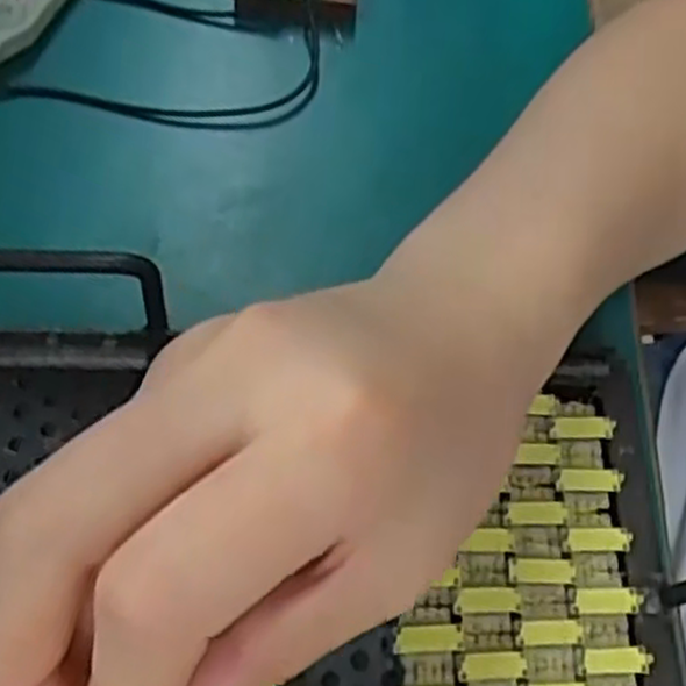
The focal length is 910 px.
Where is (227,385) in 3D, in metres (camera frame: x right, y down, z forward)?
(-0.020, 0.007, 0.158)

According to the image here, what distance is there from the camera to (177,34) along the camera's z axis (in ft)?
1.144

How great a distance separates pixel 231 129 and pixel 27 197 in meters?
0.078

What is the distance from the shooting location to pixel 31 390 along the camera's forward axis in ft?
0.936

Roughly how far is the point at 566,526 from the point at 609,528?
0.013 metres

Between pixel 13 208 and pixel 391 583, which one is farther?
pixel 13 208

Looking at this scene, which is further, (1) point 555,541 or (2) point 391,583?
(1) point 555,541

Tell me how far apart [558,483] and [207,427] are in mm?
154

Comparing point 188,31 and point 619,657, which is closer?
point 619,657

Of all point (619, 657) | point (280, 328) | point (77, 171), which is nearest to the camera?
point (280, 328)

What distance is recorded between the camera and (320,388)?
0.155 m

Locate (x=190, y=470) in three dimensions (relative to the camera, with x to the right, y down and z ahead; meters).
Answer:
(-0.025, 0.020, 0.151)

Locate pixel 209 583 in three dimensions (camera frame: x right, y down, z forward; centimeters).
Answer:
(-2.0, 3.5, 13.9)

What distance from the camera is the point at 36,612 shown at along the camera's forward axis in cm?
14.8

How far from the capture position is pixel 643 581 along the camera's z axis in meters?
0.273

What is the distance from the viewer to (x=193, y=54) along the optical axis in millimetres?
345

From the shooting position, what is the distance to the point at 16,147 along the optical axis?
329mm

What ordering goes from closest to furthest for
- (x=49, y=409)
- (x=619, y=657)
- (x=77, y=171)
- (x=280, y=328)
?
(x=280, y=328) < (x=619, y=657) < (x=49, y=409) < (x=77, y=171)

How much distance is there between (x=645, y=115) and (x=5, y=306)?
9.11 inches

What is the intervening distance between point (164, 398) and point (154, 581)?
0.031 meters

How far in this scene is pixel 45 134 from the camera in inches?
12.88

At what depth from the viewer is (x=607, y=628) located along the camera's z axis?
26.4cm
